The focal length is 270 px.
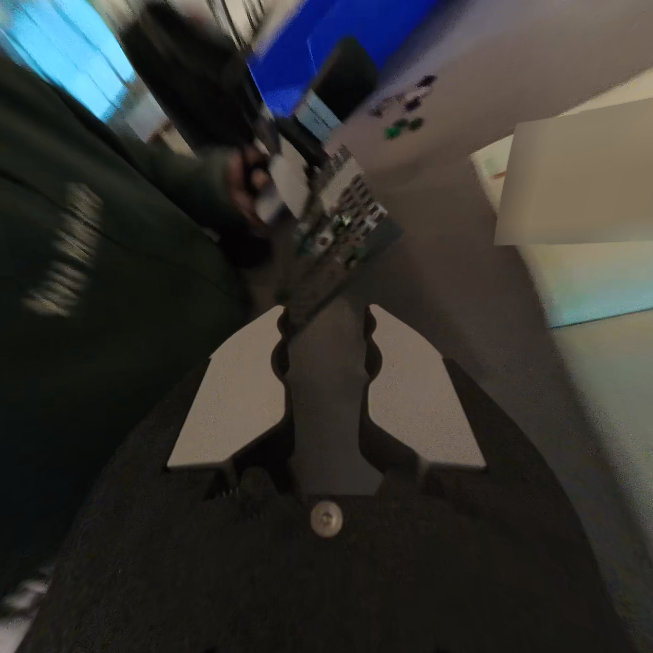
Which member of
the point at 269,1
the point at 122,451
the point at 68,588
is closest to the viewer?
the point at 68,588

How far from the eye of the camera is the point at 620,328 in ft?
0.473

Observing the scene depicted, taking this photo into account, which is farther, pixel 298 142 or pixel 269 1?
pixel 269 1

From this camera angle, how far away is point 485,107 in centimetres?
28.1

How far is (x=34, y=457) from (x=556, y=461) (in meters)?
0.290

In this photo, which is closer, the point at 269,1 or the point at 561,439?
the point at 561,439

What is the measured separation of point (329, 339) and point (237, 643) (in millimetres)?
222

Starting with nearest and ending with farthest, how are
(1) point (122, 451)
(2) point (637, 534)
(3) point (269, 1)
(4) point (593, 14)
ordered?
1. (1) point (122, 451)
2. (2) point (637, 534)
3. (4) point (593, 14)
4. (3) point (269, 1)

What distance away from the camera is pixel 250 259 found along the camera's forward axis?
15.22 inches

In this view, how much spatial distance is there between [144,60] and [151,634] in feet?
4.945

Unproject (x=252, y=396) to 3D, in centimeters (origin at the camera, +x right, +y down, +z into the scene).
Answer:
(-2.1, 2.0, 7.9)

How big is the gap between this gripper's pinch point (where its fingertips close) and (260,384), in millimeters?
69

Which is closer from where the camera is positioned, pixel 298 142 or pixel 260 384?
pixel 260 384

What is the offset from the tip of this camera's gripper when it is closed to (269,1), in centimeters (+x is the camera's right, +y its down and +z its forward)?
(-69.2, -396.4, 320.1)

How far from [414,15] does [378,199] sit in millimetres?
364

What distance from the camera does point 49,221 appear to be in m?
0.207

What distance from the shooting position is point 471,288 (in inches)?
8.00

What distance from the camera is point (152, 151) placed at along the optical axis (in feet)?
1.191

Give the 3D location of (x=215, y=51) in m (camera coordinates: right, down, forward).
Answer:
(-0.457, -1.128, 1.124)

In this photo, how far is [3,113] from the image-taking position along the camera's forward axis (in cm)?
22.8

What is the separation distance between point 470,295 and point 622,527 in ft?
0.457

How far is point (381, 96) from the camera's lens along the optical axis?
0.412 m

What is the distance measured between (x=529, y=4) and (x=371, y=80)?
262 millimetres

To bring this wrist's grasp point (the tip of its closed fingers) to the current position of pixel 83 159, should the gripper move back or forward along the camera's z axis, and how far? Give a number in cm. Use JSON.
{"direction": "forward", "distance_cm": 12.1}

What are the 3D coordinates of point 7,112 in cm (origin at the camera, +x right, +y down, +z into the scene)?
(-26.9, -18.1, 23.1)

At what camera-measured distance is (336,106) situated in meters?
0.264

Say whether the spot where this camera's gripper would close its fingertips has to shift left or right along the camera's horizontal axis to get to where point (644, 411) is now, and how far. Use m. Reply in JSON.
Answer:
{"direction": "right", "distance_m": 0.147}
